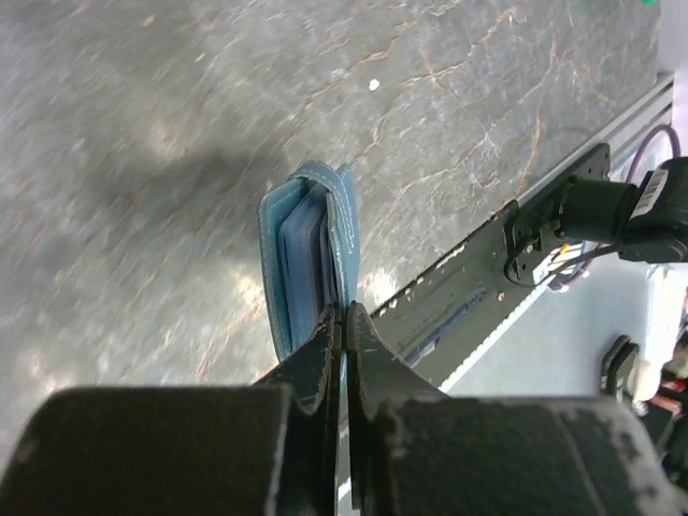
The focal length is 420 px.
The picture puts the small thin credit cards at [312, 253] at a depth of 5.7 inches.
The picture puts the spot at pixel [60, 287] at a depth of 7.6 inches.
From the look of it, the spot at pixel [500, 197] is 15.3 inches from the camera.
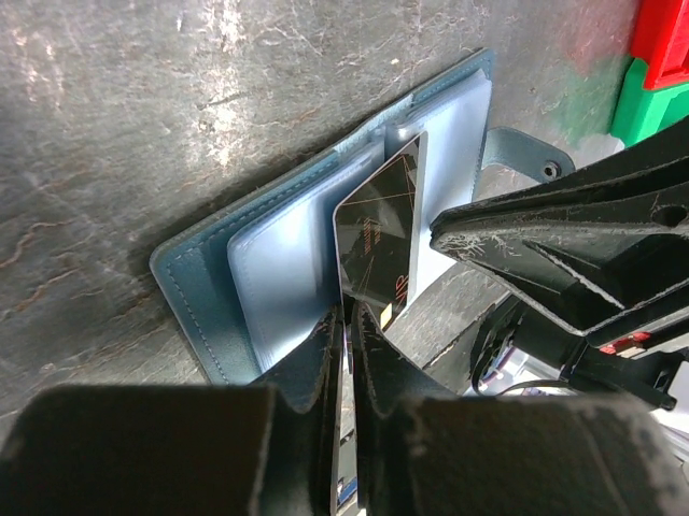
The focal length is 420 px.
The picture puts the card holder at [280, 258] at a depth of 4.6 inches.
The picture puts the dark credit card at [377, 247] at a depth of 5.9 inches.
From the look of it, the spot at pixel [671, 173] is 5.8 inches from the camera.
